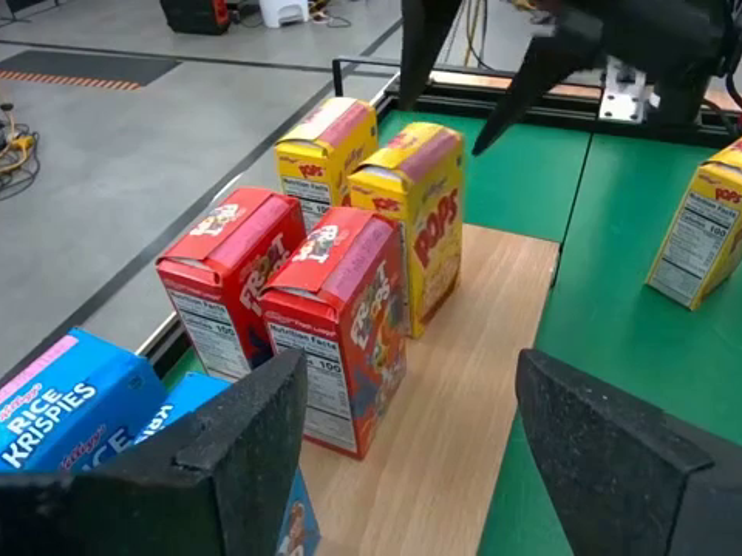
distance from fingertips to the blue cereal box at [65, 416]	0.138 m
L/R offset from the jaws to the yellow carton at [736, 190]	0.242 m right
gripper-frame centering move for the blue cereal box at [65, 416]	0.118 m left, then 0.050 m down
